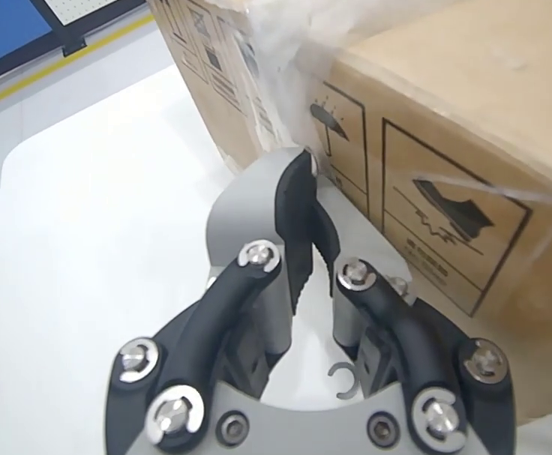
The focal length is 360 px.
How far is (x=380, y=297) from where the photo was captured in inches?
3.23

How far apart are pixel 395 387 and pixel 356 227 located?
45 millimetres

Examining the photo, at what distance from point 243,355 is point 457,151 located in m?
0.066

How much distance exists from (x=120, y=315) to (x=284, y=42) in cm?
24.4

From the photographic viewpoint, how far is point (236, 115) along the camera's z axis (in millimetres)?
178

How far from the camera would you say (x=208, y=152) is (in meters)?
0.340

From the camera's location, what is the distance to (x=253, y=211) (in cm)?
10.2

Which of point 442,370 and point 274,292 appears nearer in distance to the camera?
point 442,370

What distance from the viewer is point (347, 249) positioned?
97 millimetres

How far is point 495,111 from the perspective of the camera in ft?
0.205

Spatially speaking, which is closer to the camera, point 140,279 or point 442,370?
point 442,370

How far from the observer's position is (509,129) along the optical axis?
0.060 m

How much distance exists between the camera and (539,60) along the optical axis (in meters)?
0.066

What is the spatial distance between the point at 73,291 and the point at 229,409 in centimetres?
27.7

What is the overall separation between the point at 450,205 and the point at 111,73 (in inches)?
78.60

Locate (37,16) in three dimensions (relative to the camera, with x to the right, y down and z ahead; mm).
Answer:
(-1271, -1108, 1811)

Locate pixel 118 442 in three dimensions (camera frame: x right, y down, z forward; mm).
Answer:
(-28, 38, 70)

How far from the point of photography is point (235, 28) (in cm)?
11.4

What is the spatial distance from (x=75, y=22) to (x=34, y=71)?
0.369 metres

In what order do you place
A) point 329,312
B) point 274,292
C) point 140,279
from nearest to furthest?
point 274,292 → point 329,312 → point 140,279

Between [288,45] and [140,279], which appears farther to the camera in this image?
[140,279]

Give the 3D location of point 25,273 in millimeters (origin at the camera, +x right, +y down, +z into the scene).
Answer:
(-214, 39, 325)

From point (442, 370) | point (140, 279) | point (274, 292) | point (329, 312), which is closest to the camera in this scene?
point (442, 370)
